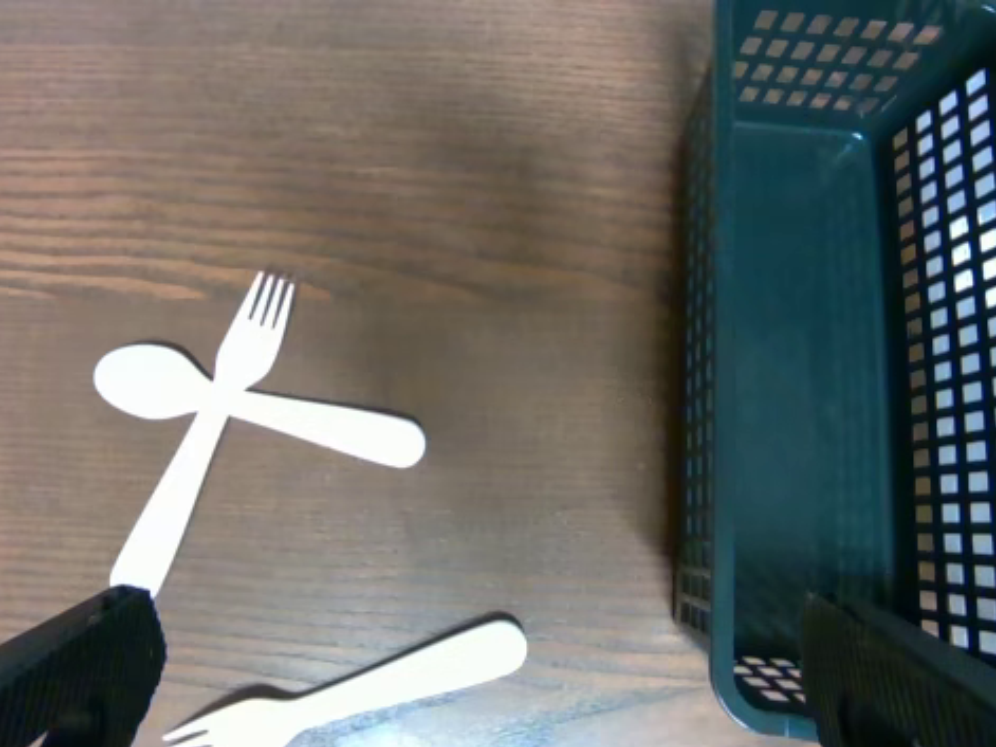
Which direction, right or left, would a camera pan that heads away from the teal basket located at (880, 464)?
Left.
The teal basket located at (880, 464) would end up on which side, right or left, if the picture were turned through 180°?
Left.
